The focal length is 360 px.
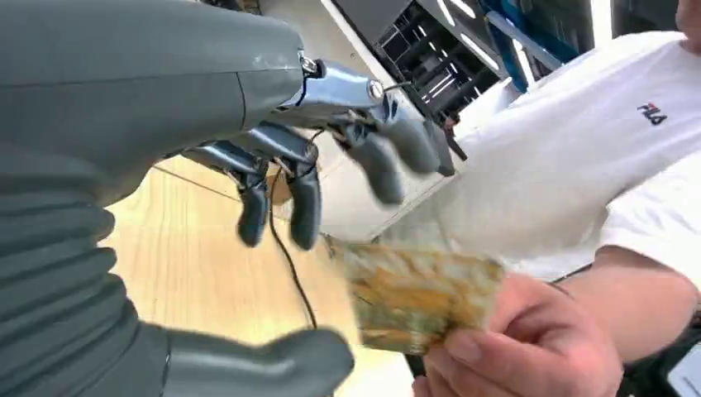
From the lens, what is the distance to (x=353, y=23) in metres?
0.580

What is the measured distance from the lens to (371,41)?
0.540m

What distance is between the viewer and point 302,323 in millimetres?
427
